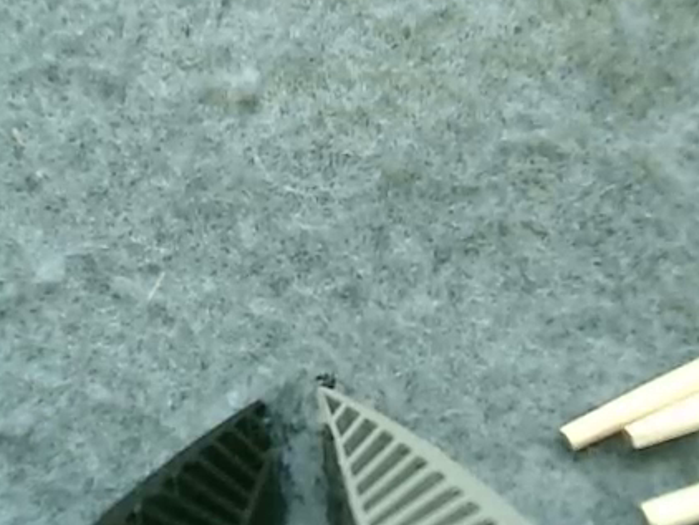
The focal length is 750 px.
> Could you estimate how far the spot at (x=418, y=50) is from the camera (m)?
0.136 metres
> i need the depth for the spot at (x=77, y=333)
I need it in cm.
13.5 centimetres
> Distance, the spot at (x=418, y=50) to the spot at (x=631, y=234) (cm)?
5.0 centimetres
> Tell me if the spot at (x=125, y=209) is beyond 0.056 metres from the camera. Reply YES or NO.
YES
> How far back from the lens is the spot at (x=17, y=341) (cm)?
13.5 centimetres
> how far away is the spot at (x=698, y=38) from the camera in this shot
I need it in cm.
13.2 centimetres
